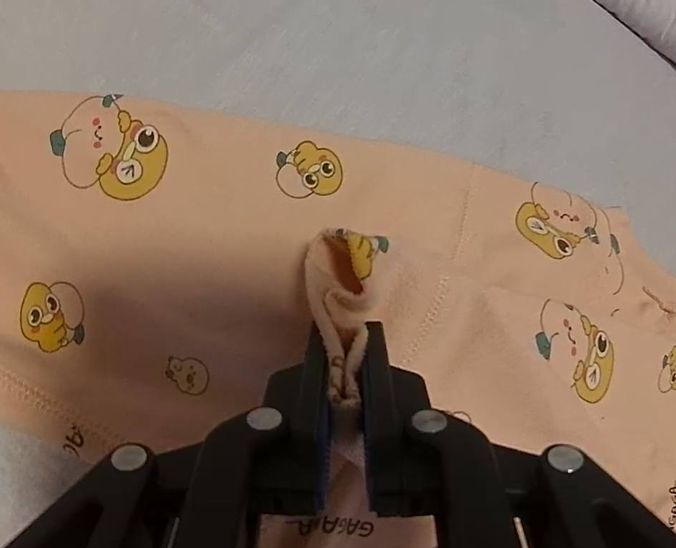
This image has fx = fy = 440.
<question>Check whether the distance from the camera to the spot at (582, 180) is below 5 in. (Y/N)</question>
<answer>N</answer>
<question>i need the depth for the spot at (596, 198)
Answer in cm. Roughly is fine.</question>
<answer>20 cm</answer>
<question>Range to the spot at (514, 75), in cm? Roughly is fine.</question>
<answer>22 cm</answer>
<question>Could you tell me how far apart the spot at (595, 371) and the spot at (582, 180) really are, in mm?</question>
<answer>105 mm</answer>
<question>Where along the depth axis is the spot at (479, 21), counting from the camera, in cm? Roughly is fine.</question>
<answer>23 cm</answer>
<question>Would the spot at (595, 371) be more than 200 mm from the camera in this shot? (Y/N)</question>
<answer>N</answer>
